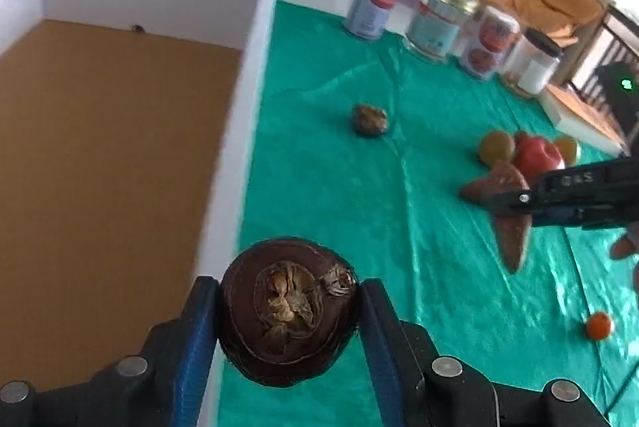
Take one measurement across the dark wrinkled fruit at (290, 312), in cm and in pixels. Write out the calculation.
True size ~ 3.7 cm
Opposite edges: (222, 306), (356, 319)
Size in pixels = sqrt((356 - 222)**2 + (319 - 306)**2) = 135 px
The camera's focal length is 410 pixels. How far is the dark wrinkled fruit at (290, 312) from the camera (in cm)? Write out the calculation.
Depth = focal length * true size / size in pixels = 410 * 3.7 / 135 = 11.2 cm
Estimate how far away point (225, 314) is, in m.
0.108
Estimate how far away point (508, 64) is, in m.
0.648
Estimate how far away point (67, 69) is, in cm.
38.6
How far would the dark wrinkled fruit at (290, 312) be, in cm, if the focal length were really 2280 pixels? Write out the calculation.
Depth = focal length * true size / size in pixels = 2280 * 3.7 / 135 = 62.5 cm
